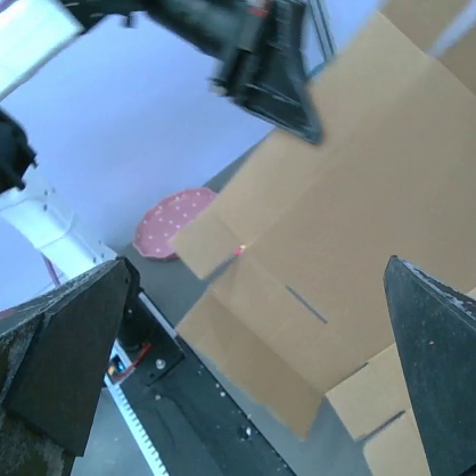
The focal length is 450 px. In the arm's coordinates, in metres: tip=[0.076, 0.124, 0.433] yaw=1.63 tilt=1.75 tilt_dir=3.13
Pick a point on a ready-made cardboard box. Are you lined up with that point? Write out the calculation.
Ready-made cardboard box: pixel (475, 162)
Spot straight below the gripper: below the image
Offset right in the image ≈ 0.143 m
Offset up in the image ≈ 0.221 m
Image right, in the arm's axes = (cos(yaw), sin(yaw)) = (cos(1.63), sin(1.63)) = (-0.059, 0.998)
Image up, in the arm's axes = (-sin(yaw), cos(yaw)) = (-0.998, -0.059)
Move = offset right × image right + offset up × image up = 0.143 × (-0.059, 0.998) + 0.221 × (-0.998, -0.059) = (-0.229, 0.130) m
Goal = tip + move = (0.076, 0.124) + (-0.229, 0.130) = (-0.153, 0.254) m
Length of the move = √((-0.229)² + 0.130²) = 0.263 m
Lined up (within 0.02 m)? 0.263 ≥ 0.02, so no
